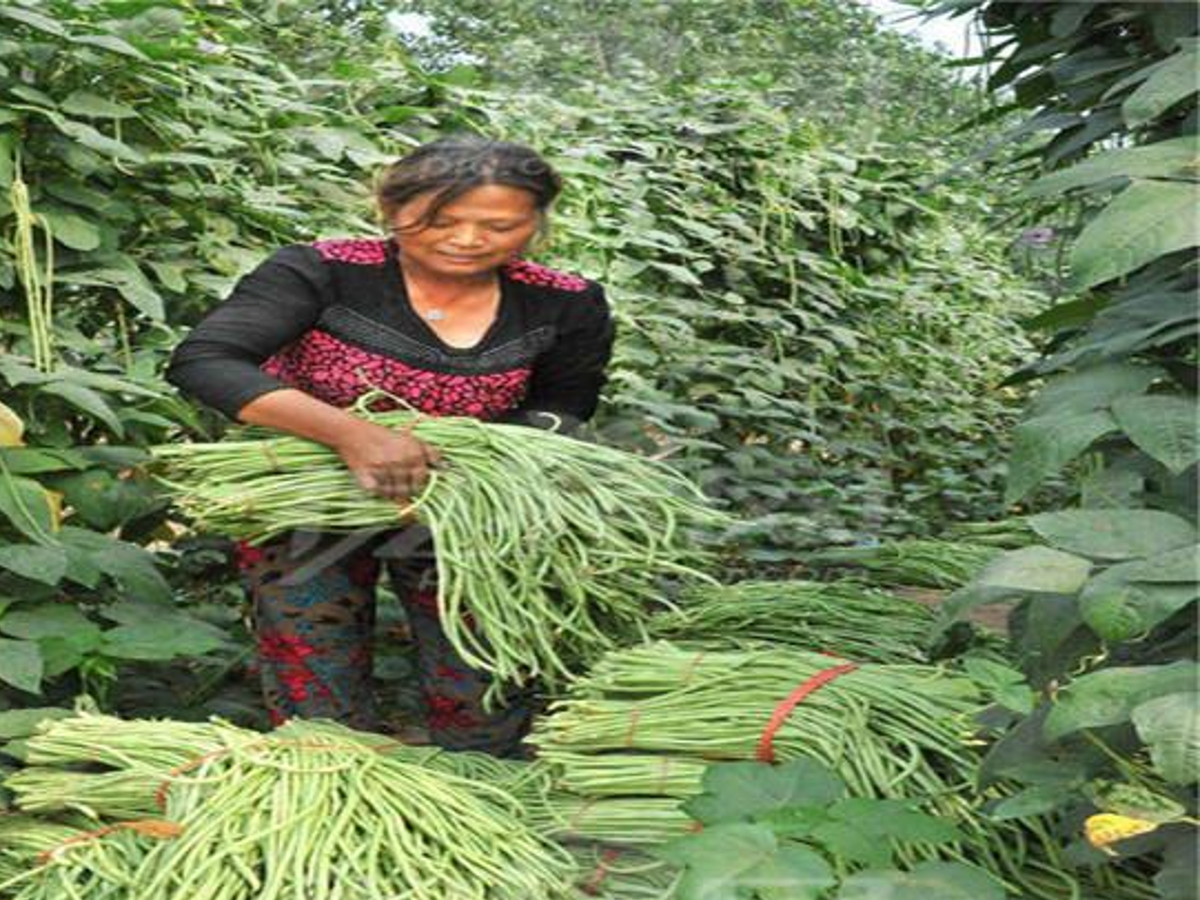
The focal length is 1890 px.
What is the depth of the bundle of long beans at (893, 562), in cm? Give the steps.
Endpoints: (808, 557), (985, 566)
Real span ≈ 33.5 cm
Span in the image = √((985 − 808)² + (566 − 557)²) = 177 px
Depth = focal length × real span / span in the image = 1890 × 33.5 / 177 = 357.7 cm
